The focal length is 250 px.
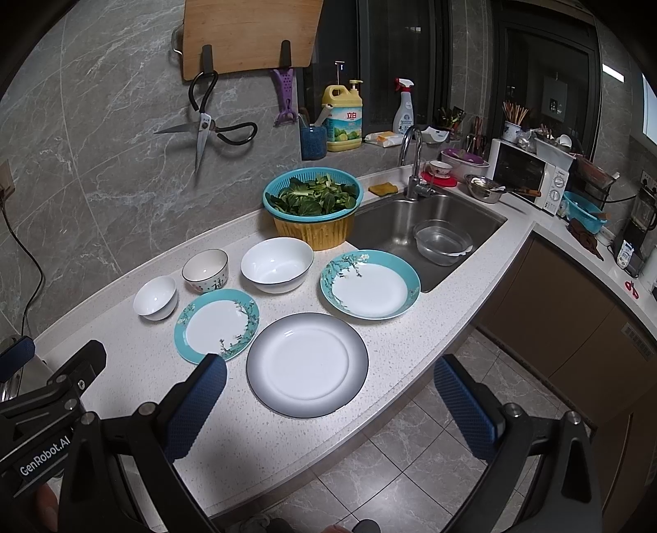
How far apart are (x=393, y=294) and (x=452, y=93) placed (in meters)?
1.09

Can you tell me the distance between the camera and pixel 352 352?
1.360ft

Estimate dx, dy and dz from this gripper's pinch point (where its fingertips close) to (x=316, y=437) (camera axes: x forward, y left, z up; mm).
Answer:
(180, 20, -186)

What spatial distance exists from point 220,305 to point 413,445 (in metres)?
1.03

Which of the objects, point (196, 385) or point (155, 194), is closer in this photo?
point (196, 385)

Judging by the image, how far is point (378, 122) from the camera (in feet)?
2.87

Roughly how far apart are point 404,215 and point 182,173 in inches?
26.85

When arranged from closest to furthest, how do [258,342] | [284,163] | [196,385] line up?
[196,385]
[258,342]
[284,163]

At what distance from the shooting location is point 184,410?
0.188ft

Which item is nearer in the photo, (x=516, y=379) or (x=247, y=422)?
(x=247, y=422)

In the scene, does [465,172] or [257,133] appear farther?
[465,172]

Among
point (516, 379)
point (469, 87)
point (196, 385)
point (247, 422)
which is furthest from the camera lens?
point (516, 379)

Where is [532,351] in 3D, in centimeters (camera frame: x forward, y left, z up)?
(100.7, -110.0, -38.5)

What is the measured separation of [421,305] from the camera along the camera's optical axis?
49.5 centimetres

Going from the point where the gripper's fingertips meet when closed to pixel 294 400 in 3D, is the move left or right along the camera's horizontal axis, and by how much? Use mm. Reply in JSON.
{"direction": "left", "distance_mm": 55}

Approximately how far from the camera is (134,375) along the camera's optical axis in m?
0.36

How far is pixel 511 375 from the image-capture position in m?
1.12

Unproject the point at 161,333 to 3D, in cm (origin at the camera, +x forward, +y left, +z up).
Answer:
(43.5, 35.1, -11.0)

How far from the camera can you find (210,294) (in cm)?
49.7

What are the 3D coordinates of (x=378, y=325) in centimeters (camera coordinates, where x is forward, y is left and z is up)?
(46.0, -9.1, -8.4)

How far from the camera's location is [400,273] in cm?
54.6

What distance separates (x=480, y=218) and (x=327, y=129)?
641mm

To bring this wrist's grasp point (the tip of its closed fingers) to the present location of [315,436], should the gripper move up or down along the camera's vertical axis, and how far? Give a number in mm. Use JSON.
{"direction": "down", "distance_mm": 185}

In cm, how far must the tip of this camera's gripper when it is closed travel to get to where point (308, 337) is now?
31.6

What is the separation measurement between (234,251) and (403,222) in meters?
0.52

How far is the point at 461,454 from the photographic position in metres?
0.86

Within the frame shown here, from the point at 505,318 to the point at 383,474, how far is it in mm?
985
